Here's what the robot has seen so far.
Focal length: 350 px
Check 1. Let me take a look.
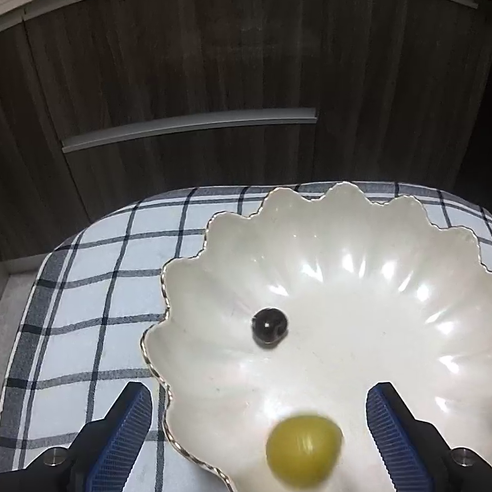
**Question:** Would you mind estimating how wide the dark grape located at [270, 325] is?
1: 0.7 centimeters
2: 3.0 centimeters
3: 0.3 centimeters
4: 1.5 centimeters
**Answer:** 2

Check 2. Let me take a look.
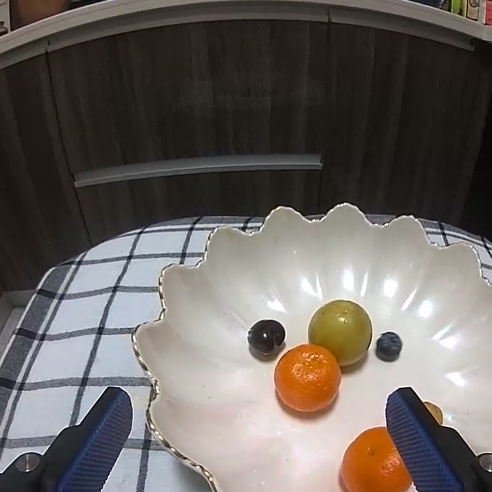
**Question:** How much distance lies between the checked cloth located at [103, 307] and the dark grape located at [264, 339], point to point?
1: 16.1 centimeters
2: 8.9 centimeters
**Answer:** 1

